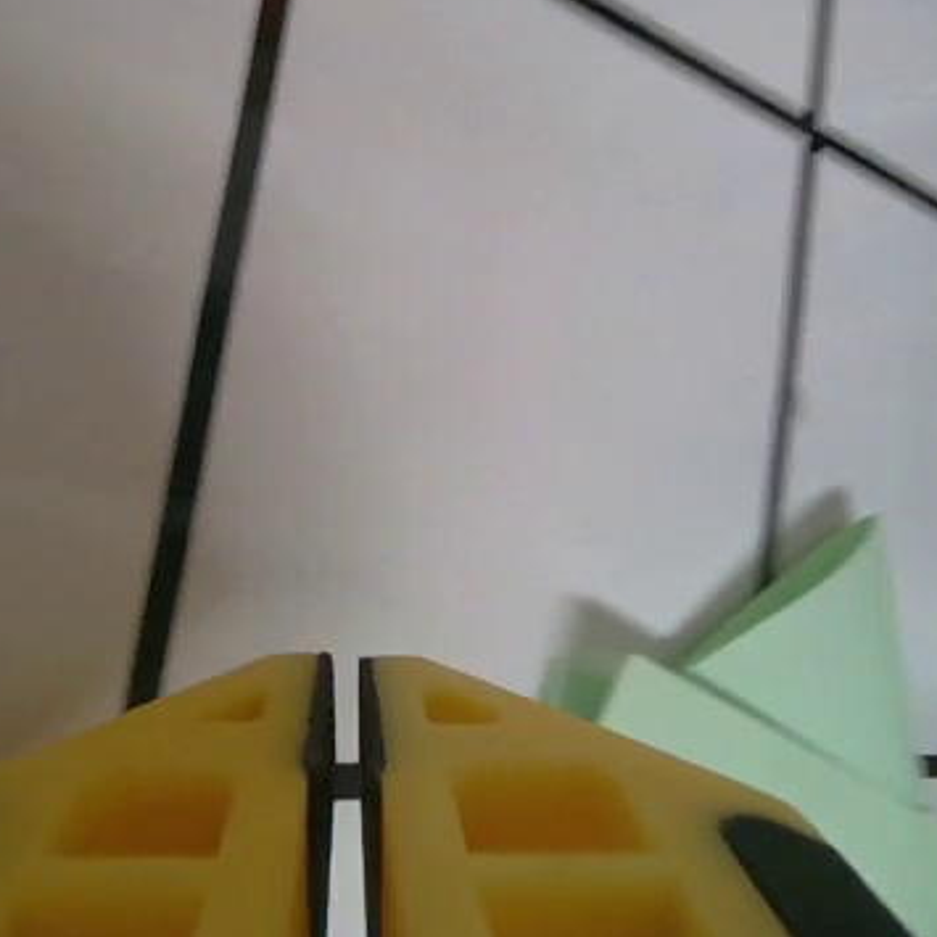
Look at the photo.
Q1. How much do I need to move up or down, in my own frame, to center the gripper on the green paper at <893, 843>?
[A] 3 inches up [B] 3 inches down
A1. B

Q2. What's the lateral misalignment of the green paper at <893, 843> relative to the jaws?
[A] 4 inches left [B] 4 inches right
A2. B

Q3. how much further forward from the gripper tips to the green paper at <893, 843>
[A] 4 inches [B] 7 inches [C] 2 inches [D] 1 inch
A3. C

